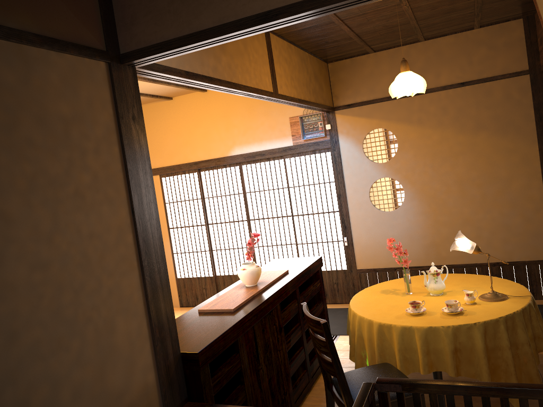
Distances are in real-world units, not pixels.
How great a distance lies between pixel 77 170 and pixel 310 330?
66.4 inches

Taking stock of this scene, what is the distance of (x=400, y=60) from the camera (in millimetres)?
5474

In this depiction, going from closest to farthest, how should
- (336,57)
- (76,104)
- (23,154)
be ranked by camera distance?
1. (23,154)
2. (76,104)
3. (336,57)

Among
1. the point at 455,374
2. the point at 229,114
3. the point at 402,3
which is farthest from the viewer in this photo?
the point at 229,114

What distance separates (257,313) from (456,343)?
1277 mm

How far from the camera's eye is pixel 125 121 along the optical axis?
2245 millimetres

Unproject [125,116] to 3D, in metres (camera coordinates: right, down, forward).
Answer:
(-0.70, -0.35, 2.24)

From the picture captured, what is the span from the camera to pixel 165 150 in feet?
22.5

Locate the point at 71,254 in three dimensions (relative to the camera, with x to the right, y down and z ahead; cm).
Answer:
(-80, 26, 188)

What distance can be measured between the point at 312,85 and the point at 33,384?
13.5 feet

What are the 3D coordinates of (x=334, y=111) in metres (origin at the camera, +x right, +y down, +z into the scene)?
(0.78, -0.98, 5.82)

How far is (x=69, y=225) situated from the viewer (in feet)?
6.18

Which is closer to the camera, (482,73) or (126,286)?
(126,286)

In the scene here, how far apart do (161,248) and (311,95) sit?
10.3 feet

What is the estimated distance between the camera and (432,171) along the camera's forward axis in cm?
546

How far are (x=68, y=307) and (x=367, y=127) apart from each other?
450cm

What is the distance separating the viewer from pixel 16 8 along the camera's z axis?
1.77 meters

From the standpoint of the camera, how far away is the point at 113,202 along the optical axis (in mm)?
2122

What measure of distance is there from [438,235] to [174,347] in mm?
3971

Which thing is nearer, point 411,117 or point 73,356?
point 73,356

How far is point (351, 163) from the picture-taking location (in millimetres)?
5814

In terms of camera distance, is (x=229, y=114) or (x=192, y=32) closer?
(x=192, y=32)

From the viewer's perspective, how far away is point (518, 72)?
5012 millimetres
